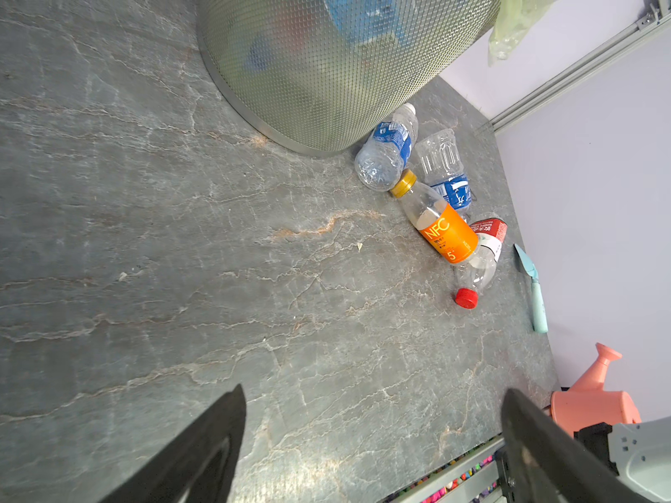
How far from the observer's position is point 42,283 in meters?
0.20

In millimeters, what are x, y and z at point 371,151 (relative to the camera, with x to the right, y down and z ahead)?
(48, -120, 357)

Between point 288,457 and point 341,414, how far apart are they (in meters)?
0.06

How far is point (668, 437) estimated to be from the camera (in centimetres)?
28.1

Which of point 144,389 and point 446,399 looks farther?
point 446,399

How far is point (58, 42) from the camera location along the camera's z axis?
0.24m

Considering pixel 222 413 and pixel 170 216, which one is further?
pixel 170 216

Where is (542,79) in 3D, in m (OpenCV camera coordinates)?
(0.567, -0.441, 0.711)

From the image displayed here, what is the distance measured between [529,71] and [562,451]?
36.24 inches

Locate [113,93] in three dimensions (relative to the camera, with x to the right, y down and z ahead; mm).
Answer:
(-178, -121, 251)

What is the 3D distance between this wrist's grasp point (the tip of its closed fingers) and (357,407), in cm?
22.3

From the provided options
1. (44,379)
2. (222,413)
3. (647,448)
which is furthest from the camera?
(647,448)

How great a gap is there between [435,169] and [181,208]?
35.6 cm

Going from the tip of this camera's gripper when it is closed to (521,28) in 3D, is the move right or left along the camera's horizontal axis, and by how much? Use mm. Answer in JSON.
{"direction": "right", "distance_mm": 137}

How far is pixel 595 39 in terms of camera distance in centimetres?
61.0

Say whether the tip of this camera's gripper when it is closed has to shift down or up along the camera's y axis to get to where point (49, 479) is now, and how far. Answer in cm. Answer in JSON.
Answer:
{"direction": "down", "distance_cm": 6.8}

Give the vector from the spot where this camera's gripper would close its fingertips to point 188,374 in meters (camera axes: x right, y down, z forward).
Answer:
(-0.117, 0.036, 0.130)

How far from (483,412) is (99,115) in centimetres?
54.2

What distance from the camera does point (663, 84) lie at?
544 mm

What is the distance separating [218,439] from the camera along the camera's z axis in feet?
0.28

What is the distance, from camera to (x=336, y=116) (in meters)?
0.29

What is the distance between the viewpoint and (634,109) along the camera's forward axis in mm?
582

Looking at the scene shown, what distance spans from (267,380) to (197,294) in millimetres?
89

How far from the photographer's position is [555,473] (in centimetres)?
6.3

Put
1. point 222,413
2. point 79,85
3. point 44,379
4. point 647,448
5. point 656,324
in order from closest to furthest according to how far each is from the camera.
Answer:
point 222,413
point 44,379
point 79,85
point 647,448
point 656,324

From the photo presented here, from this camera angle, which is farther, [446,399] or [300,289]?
[446,399]

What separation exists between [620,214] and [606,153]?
14.9 cm
